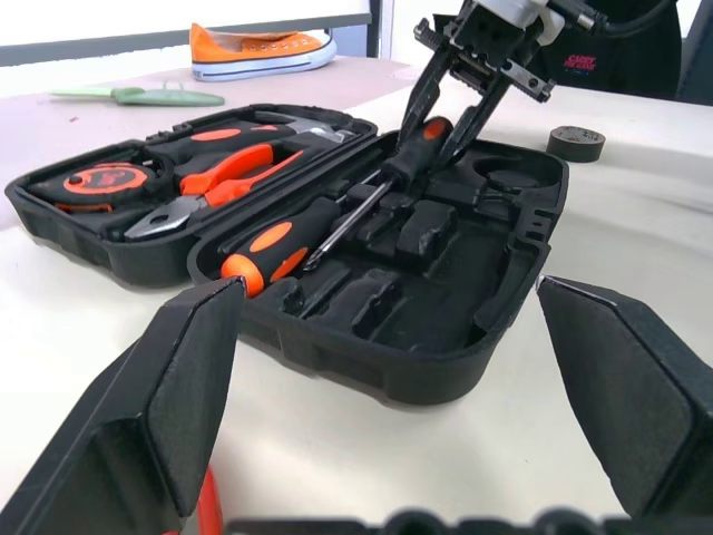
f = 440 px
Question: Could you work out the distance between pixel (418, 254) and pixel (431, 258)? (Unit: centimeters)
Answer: 0.9

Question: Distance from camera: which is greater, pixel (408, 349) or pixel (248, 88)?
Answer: pixel (248, 88)

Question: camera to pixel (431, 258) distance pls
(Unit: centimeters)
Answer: 21.7

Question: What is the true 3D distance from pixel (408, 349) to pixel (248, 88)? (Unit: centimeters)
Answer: 51.3

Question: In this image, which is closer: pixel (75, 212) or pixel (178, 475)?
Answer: pixel (178, 475)

